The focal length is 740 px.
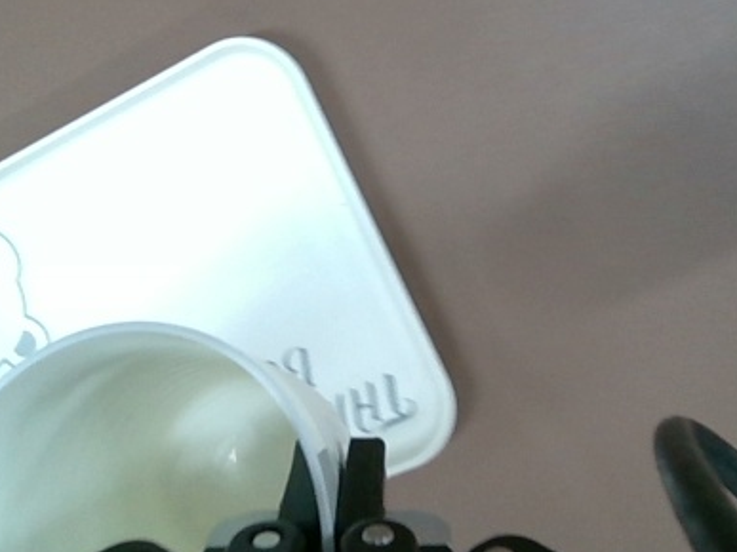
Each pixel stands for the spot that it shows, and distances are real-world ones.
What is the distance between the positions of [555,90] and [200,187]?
175 millimetres

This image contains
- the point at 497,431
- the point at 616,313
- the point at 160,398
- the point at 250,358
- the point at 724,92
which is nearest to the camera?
the point at 250,358

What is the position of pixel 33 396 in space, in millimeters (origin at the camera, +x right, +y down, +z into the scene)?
(-77, 28, 175)

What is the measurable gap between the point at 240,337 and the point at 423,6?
0.184 m

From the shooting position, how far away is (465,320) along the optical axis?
0.351 metres

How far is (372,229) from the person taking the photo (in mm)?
344

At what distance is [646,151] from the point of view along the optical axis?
31.9 centimetres

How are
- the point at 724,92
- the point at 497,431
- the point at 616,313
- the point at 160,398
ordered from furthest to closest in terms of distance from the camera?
the point at 497,431 > the point at 616,313 > the point at 724,92 > the point at 160,398

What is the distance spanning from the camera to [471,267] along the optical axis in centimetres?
34.6

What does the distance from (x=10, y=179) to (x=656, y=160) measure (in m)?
0.319

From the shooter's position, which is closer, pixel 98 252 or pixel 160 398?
pixel 160 398

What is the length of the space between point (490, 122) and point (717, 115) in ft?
0.321

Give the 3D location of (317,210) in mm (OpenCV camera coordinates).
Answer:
(-24, -32, 353)

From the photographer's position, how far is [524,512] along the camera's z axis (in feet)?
1.198

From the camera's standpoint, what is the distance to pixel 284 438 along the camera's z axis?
0.228 metres

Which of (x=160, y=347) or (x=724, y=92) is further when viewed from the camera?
(x=724, y=92)

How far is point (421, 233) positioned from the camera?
34.7 cm

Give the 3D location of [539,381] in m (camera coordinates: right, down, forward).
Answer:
(0.081, 0.049, 0.350)

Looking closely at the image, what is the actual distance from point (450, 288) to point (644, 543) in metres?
0.152

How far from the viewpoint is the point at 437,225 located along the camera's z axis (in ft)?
1.131

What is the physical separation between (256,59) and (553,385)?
0.207 m

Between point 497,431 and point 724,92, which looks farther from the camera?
point 497,431

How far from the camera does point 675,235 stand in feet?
1.063
